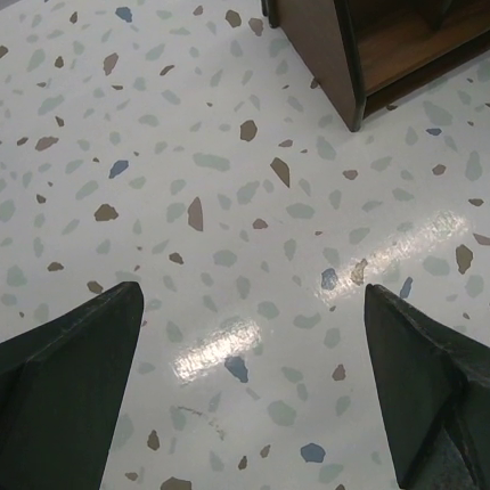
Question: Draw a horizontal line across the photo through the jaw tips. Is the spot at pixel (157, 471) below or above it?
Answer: below

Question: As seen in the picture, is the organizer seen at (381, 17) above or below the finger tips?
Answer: above

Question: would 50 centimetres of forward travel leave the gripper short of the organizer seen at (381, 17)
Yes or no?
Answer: no

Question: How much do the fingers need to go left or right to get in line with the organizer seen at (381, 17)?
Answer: right 8.6 centimetres

